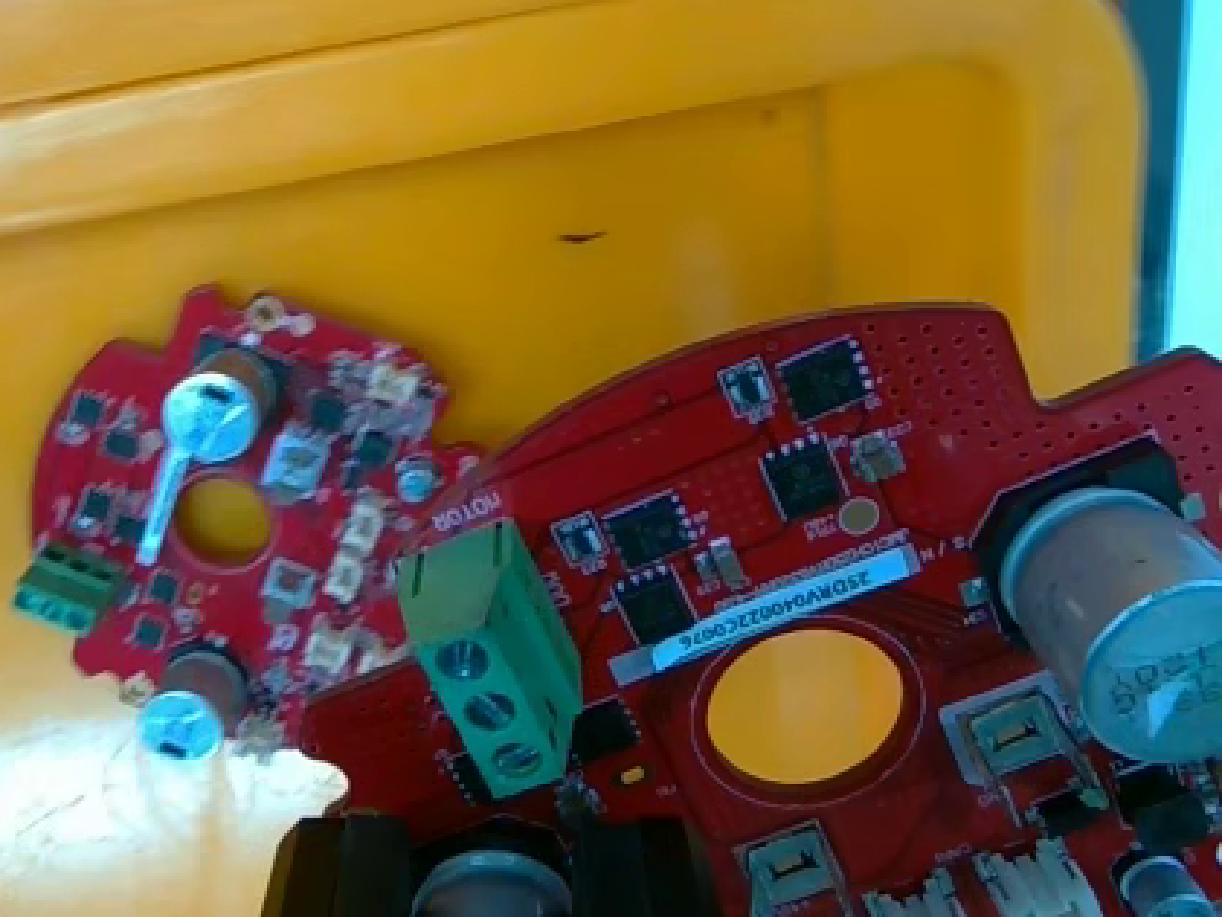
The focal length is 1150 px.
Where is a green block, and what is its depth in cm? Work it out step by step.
Position in the image: (74, 590)
Endpoints: (30, 568), (108, 607)
Span in pixels = √((108 - 30)² + (607 - 568)²) = 87 px
True span ≈ 1.6 cm
Distance = focal length · true span / span in pixels = 1150 · 1.6 / 87 = 21.1 cm
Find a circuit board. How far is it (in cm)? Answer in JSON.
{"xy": [343, 462], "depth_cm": 21.2}
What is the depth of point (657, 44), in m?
0.140
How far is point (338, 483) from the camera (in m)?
0.214
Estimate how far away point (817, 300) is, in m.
0.223
